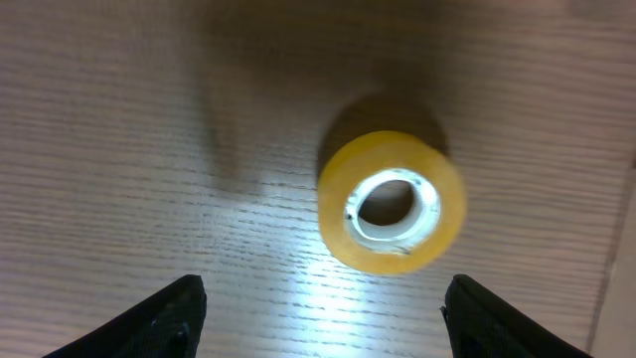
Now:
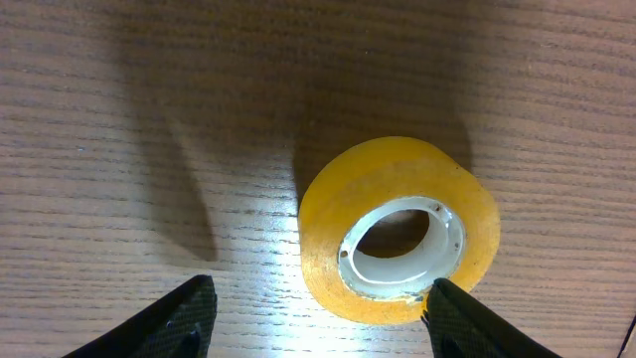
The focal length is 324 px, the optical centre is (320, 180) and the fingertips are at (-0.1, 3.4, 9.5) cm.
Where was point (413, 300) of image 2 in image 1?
[403, 254]
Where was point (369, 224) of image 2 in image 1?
[366, 192]
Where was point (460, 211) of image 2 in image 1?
[434, 181]
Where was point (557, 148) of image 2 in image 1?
[515, 144]
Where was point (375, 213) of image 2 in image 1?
[372, 180]
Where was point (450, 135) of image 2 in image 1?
[430, 131]
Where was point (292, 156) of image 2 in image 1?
[316, 143]
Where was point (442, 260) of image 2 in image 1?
[424, 222]
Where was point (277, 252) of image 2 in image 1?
[301, 219]
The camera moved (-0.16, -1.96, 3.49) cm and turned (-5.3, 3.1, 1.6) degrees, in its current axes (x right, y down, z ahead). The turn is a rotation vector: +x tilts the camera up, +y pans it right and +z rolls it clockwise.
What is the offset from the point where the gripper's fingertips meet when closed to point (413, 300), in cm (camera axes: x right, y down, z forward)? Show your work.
Same point in image 1: (403, 254)
Lens distortion: small
Without the rotation = (403, 254) rotated by (5.3, -3.1, -1.6) degrees = (385, 220)
Shift in y = 220 - 300 = -80 px
Pixels from centre = 220 - 180 = 40 px
Depth = (focal length × move down - pixels from centre × move ahead) / shift = (324 × (-1.96) - 40 × 3.49) / (-80) = (-635.04 - 139.6) / (-80) = -774.64 / (-80) = 9.7 cm
Right of the camera = (x - centre x) × depth / focal length = (413 - 320) × 9.7 / 324 = 2.8 cm
Down from the camera = (y - centre y) × depth / focal length = (300 - 180) × 9.7 / 324 = 3.6 cm
From the fingertips = (right, down, depth) - fingertips = (2.8, 3.6, 9.7) - (-0.1, 3.4, 9.5) = (2.9, 0.2, 0.2) cm
Between the fingers? maybe
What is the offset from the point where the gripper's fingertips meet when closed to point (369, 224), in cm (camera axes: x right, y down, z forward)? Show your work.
Same point in image 1: (366, 192)
Lens distortion: small
Without the rotation = (366, 192) rotated by (5.3, -3.1, -1.6) degrees = (348, 161)
Shift in y = 161 - 224 = -63 px
Pixels from centre = 161 - 180 = -19 px
Depth = (focal length × move down - pixels from centre × move ahead) / shift = (324 × (-1.96) - (-19) × 3.49) / (-63) = (-635.04 - (-66.31)) / (-63) = -568.73 / (-63) = 9.0 cm
Right of the camera = (x - centre x) × depth / focal length = (369 - 320) × 9.0 / 324 = 1.4 cm
Down from the camera = (y - centre y) × depth / focal length = (224 - 180) × 9.0 / 324 = 1.2 cm
From the fingertips = (right, down, depth) - fingertips = (1.4, 1.2, 9.0) - (-0.1, 3.4, 9.5) = (1.5, -2.2, -0.5) cm
Between the fingers? no
